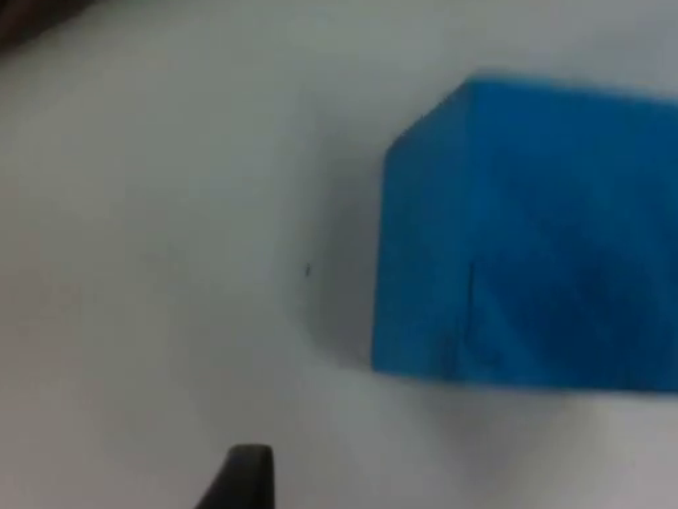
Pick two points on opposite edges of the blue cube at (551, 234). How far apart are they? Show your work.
Physical span ≈ 5.1 cm
Opposite edges: (545, 386), (558, 86)
Span in pixels = √((558 − 545)² + (386 − 86)²) = 300 px
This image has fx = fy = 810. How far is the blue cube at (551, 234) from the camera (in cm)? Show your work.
Depth = focal length × physical span / span in pixels = 810 × 5.1 / 300 = 13.8 cm
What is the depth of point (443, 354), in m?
0.139
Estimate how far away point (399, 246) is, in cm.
16.6
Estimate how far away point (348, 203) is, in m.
0.181
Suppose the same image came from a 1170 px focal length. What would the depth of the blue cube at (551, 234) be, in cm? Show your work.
Depth = focal length × physical span / span in pixels = 1170 × 5.1 / 300 = 19.9 cm
